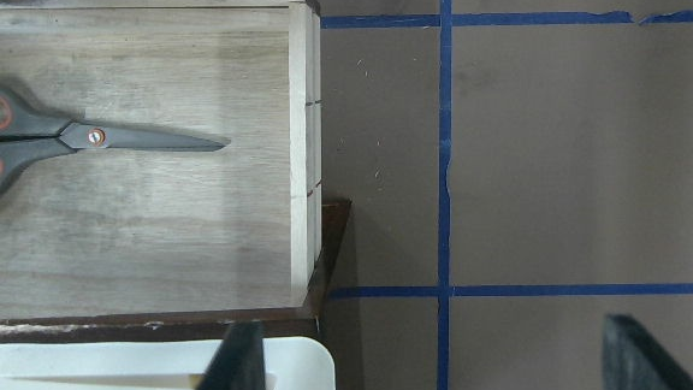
How far left or right should I steer the arm to line up with the scissors (metres)? Roughly is fine.
Answer:
left by 0.24
Would the gripper still be short of the scissors after advancing 0.28 m in the direction it points? Yes or no?
Answer:
No.
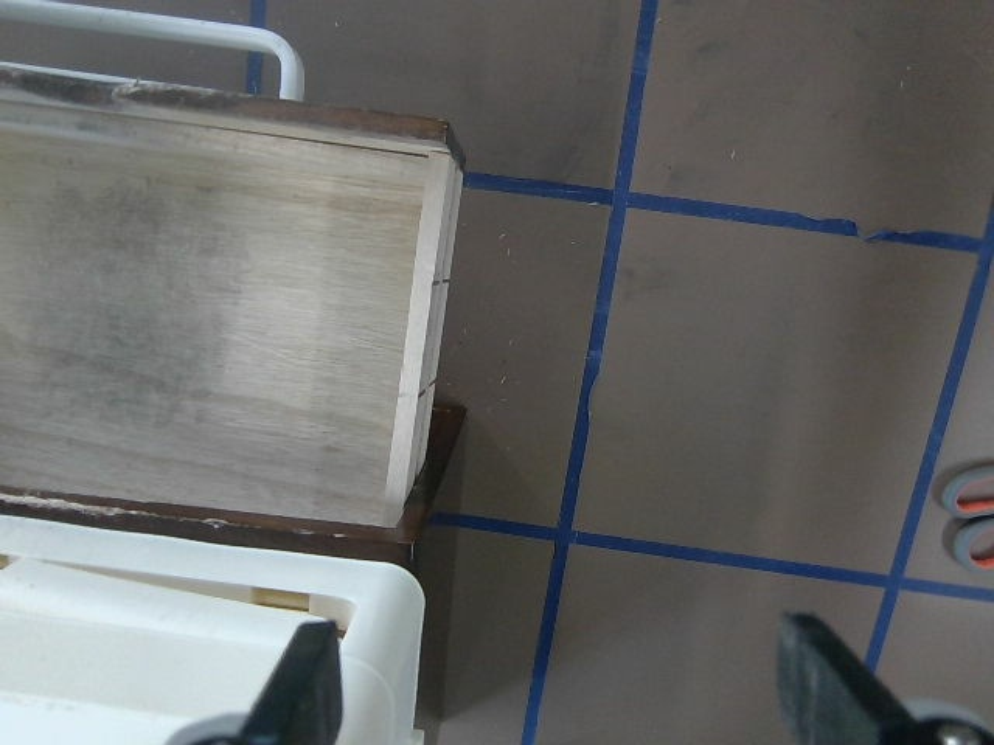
How far left or right should I steer the arm to line up with the white handle (metres)? Roughly is fine.
Answer:
left by 0.11
Would the gripper still be short of the white handle after advancing 0.1 m in the direction it points? Yes or no?
Answer:
Yes.
